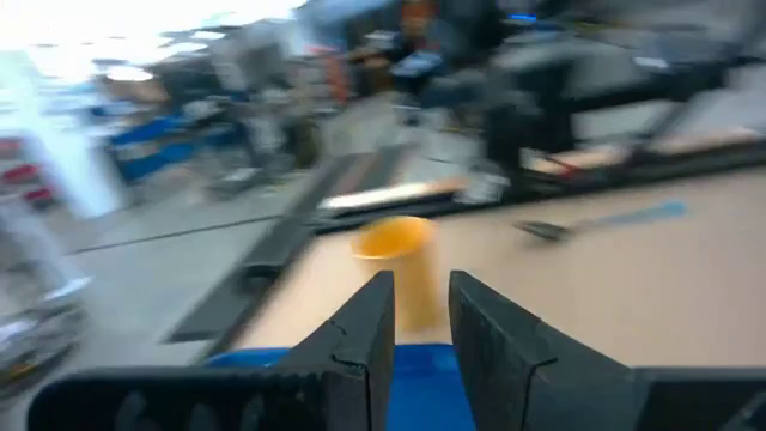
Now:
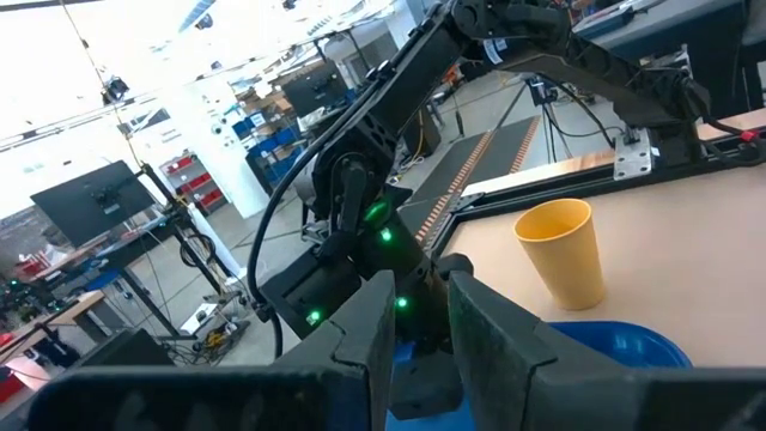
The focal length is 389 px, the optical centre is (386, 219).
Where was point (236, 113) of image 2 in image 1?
[85, 95]
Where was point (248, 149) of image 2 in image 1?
[100, 139]
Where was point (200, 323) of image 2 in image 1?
[4, 348]
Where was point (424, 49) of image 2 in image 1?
moved
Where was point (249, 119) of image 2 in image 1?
[108, 104]
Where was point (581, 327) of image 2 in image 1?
[411, 349]
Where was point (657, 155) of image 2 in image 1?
[498, 183]
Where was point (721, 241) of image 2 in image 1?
[538, 265]
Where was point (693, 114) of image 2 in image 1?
[526, 149]
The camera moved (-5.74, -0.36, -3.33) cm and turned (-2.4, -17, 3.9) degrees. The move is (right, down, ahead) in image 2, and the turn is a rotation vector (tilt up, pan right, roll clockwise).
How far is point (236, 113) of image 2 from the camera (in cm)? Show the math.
Same point in image 1: (85, 95)
Lens distortion: small
Corrected for the turn = (85, 95) rotated by (2.4, 17, -3.9) degrees = (230, 112)
Disparity in x = 230 − 236 = -6 px, too small to triangulate
Depth by eye ≈ 520.9 cm
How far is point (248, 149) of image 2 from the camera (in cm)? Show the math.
Same point in image 1: (100, 139)
Lens distortion: small
Corrected for the turn = (100, 139) rotated by (2.4, 17, -3.9) degrees = (244, 148)
Disparity in x = 244 − 248 = -4 px, too small to triangulate
Depth by eye ≈ 531.7 cm
